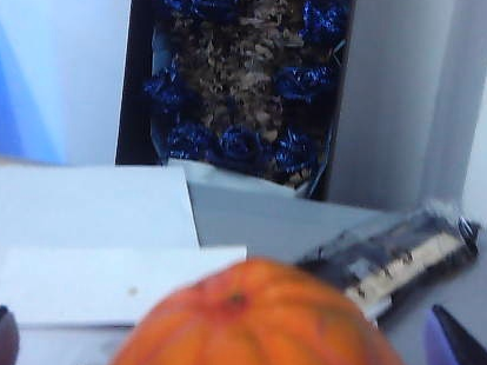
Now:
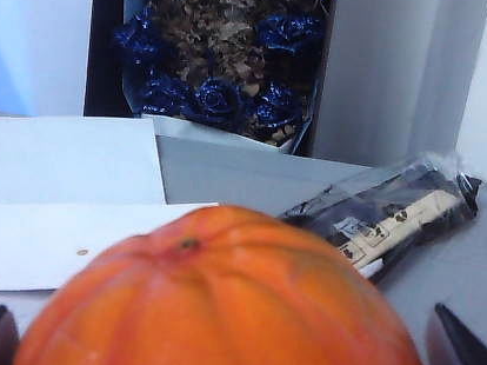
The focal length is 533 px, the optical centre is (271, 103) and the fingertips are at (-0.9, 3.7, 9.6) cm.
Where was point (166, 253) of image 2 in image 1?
[220, 306]
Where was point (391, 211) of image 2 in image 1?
[398, 254]
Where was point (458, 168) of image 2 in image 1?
[459, 214]
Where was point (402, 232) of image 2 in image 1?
[409, 274]
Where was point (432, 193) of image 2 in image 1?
[435, 237]
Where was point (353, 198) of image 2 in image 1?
[365, 243]
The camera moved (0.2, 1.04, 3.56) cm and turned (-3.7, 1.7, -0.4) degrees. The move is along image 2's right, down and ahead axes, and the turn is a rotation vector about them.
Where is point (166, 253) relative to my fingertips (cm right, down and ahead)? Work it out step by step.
Same point in image 1: (220, 306)
Lens distortion: small
With the camera's turn undone = (220, 306) rotated by (3.7, -1.7, 0.4) degrees = (204, 268)
Shift in x = 204 - 166 = 38 px
Pixels from centre = 204 - 271 = -67 px
Depth = (focal length · move right - pixels from centre · move ahead) / shift = (533 · 0.2 - (-67) · 3.56) / 38 = (106.6 - (-238.52)) / 38 = 345.12 / 38 = 9.1 cm
Right of the camera = (x - centre x) · depth / focal length = (166 - 271) · 9.1 / 533 = -1.8 cm
Down from the camera = (y - centre y) · depth / focal length = (253 - 103) · 9.1 / 533 = 2.6 cm
From the fingertips = (right, down, depth) - fingertips = (-1.8, 2.6, 9.1) - (-0.9, 3.7, 9.6) = (-0.9, -1.1, -0.5) cm
Between the fingers? maybe
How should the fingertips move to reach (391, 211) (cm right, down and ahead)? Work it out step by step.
Same point in image 1: (398, 254)
Lens distortion: small
With the camera's turn undone = (398, 254) rotated by (3.7, -1.7, 0.4) degrees = (379, 217)
Shift in x = 379 - 391 = -12 px
Pixels from centre = 379 - 271 = 108 px
Depth = (focal length · move right - pixels from centre · move ahead) / shift = (533 · 0.2 - 108 · 3.56) / (-12) = (106.6 - 384.48) / (-12) = -277.88 / (-12) = 23.2 cm
Right of the camera = (x - centre x) · depth / focal length = (391 - 271) · 23.2 / 533 = 5.2 cm
Down from the camera = (y - centre y) · depth / focal length = (211 - 103) · 23.2 / 533 = 4.7 cm
From the fingertips = (right, down, depth) - fingertips = (5.2, 4.7, 23.2) - (-0.9, 3.7, 9.6) = (6.1, 1.0, 13.6) cm
Between the fingers? no
